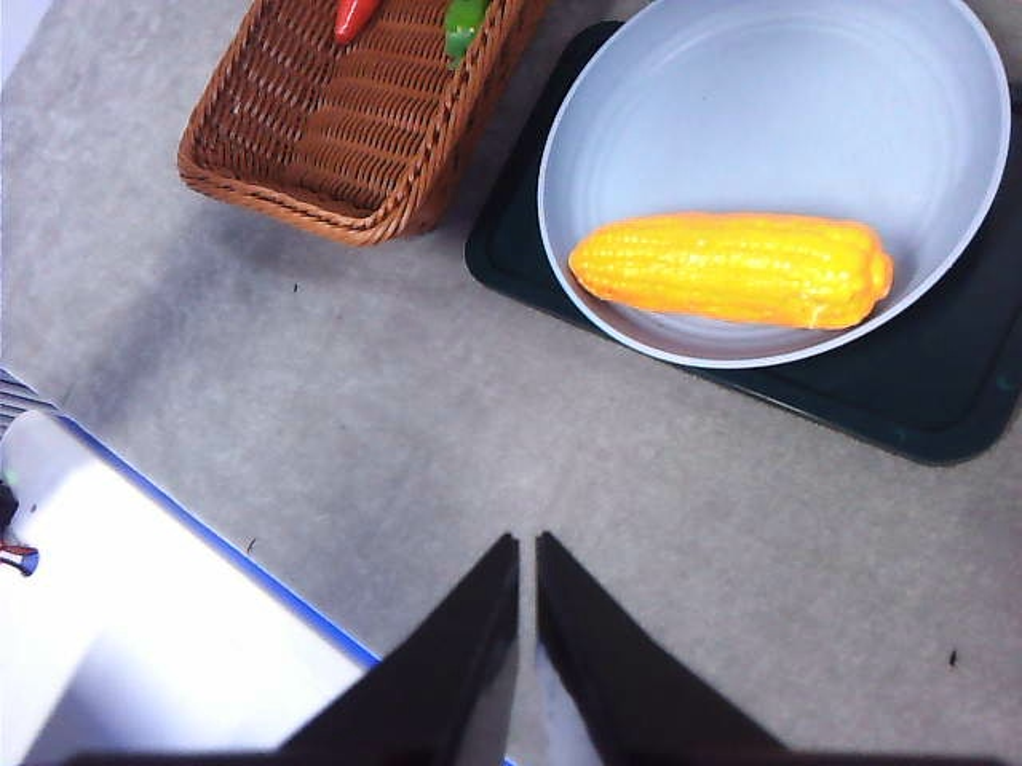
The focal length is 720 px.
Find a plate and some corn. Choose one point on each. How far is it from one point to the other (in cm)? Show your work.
Plate: pixel (765, 94), depth ≈ 34.4 cm
Corn: pixel (732, 268), depth ≈ 28.9 cm
Gap across the image ≈ 9.7 cm
Depth gap = 34.4 − 28.9 = 5.5 cm
Total distance = √(gap across the image² + depth gap²) = √(9.7² + 5.5²) = 11.2 cm
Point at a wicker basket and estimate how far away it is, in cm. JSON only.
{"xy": [344, 146], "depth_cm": 45.0}
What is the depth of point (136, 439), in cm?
47.7
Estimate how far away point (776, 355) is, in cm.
29.0
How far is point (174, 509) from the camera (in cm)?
44.6
